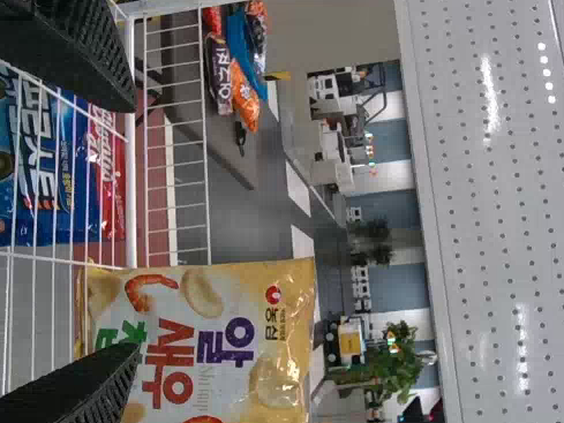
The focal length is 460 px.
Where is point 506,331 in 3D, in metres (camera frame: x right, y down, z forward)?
(0.229, 0.123, 0.442)

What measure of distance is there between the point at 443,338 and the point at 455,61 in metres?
0.30

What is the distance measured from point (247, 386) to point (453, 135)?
33.6 centimetres

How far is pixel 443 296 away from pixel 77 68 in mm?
427

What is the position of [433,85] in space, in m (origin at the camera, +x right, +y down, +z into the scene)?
(0.169, -0.141, 0.499)

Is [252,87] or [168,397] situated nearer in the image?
[168,397]

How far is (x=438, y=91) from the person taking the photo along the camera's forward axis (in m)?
0.50

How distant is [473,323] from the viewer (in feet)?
1.48

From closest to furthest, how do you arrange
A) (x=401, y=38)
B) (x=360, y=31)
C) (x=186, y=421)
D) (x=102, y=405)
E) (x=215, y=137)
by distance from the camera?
1. (x=102, y=405)
2. (x=186, y=421)
3. (x=401, y=38)
4. (x=215, y=137)
5. (x=360, y=31)

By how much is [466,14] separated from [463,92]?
0.303 feet

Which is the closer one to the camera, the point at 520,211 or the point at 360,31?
the point at 520,211

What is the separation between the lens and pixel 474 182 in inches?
18.72

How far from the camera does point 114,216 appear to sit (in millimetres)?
562

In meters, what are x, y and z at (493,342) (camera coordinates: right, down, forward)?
(0.215, 0.135, 0.443)

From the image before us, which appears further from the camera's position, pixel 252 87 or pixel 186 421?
pixel 252 87

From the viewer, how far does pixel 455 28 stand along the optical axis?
0.50m

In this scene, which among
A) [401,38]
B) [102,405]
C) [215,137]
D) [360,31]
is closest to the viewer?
[102,405]

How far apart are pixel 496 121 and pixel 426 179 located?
0.322 ft

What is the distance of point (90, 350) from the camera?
0.44 meters

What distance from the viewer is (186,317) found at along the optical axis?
1.411 ft

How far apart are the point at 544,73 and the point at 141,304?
48.2 centimetres

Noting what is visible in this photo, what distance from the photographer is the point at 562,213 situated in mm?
451

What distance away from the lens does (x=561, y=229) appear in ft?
1.47
